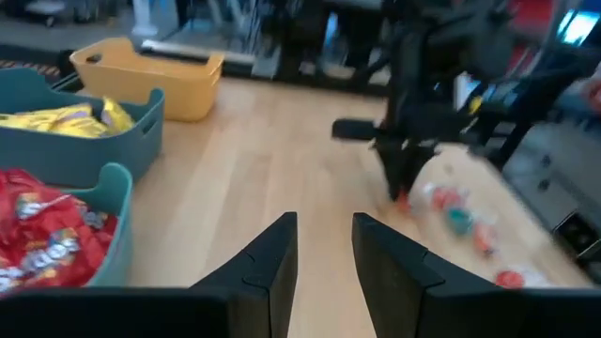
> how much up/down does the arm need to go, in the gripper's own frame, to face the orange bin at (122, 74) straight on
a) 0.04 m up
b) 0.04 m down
a
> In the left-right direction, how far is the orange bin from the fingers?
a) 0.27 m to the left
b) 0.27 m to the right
a
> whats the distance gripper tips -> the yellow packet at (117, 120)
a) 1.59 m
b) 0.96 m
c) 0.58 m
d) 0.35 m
d
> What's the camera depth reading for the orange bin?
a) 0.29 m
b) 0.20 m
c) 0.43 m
c
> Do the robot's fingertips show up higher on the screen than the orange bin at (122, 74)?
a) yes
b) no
b
